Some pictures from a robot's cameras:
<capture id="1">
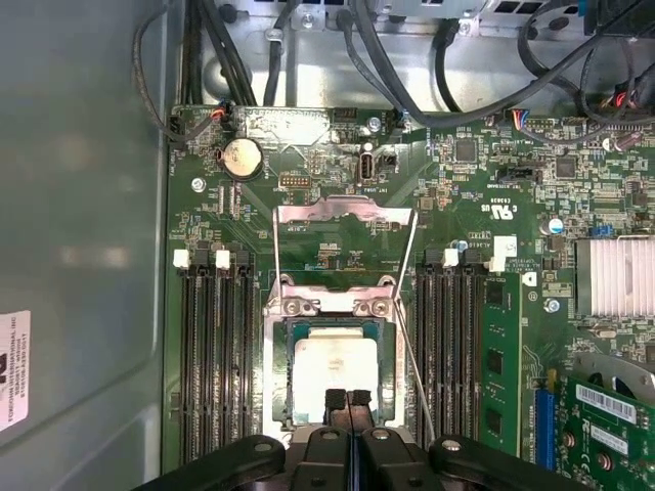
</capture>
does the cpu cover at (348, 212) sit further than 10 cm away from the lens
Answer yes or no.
Yes.
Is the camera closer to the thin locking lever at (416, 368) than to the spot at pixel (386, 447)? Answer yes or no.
No.
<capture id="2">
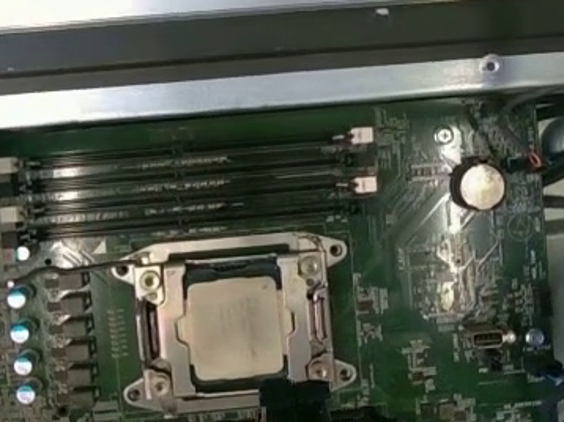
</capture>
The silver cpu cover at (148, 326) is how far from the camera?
Roughly 27.4 cm.
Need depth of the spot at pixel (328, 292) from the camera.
Roughly 27.9 cm.
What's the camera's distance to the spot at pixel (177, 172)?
Roughly 27.0 cm.
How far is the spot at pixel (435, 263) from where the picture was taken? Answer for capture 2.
Roughly 28.6 cm.
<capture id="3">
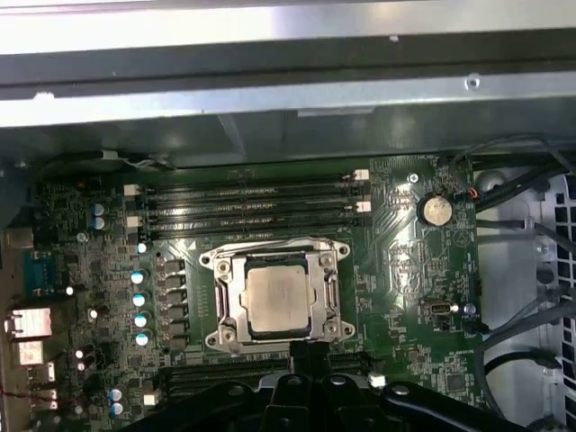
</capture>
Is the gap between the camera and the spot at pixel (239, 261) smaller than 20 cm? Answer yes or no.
No.
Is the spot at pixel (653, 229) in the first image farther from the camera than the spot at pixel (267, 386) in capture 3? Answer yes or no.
Yes.
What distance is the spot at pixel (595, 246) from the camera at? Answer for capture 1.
Roughly 21.6 cm.
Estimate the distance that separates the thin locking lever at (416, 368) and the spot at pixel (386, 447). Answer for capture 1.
Roughly 11.4 cm.
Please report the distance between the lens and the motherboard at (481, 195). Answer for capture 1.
Roughly 22.5 cm.
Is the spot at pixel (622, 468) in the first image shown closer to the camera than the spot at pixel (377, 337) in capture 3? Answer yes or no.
Yes.
